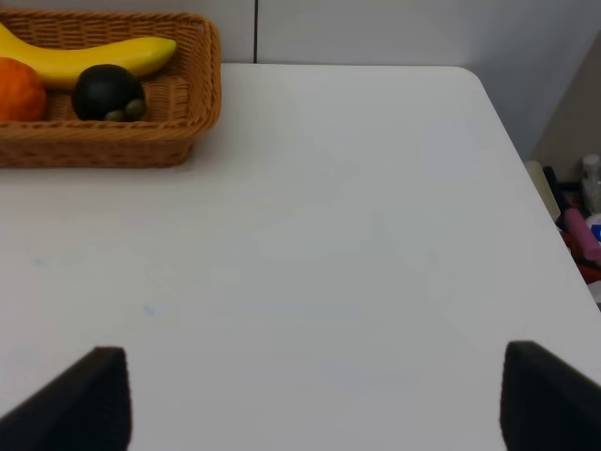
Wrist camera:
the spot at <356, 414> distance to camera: 38.4 centimetres
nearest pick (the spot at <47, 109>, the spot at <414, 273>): the spot at <414, 273>
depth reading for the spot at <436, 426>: 38.3 centimetres
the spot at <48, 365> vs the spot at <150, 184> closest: the spot at <48, 365>
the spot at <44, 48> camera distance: 55.7 centimetres
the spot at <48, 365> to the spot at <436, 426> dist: 26.6 centimetres
